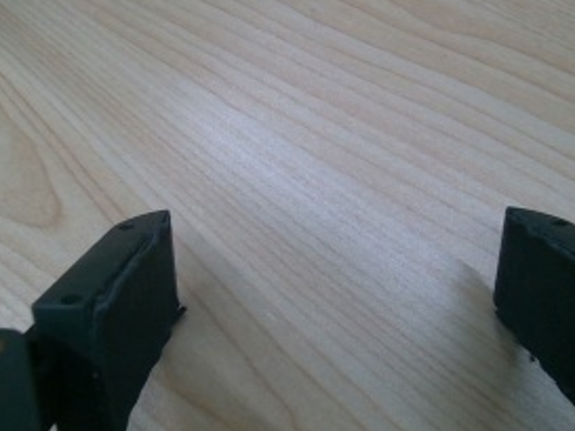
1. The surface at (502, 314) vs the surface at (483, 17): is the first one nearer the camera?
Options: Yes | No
Yes
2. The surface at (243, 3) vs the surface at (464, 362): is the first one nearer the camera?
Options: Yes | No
No
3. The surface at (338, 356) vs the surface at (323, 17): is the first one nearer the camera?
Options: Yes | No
Yes
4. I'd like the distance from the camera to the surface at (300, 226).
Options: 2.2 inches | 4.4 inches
4.4 inches
